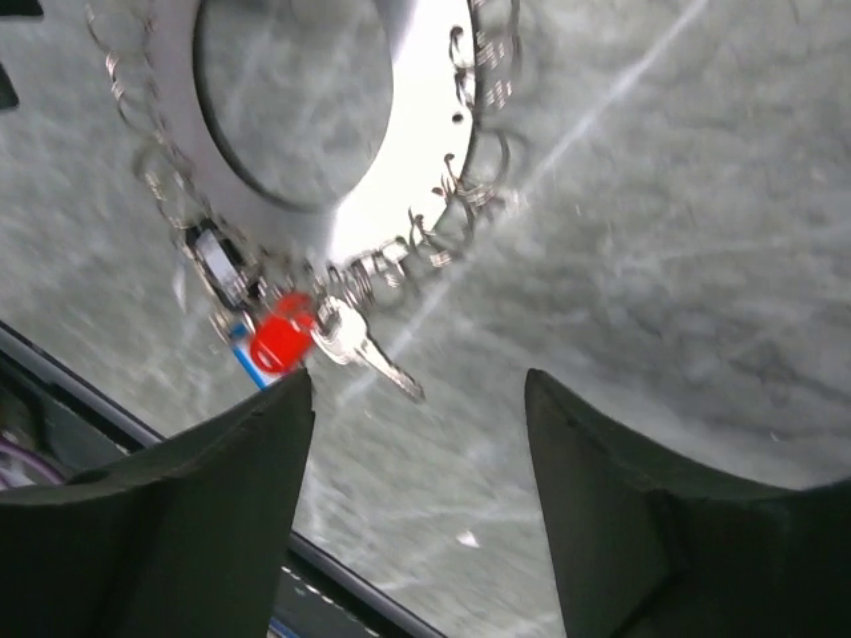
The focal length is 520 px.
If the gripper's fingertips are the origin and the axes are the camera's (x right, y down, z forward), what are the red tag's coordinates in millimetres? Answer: (-60, -7, 74)
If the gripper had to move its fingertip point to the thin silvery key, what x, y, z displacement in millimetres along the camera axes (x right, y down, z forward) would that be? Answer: (-33, -11, 64)
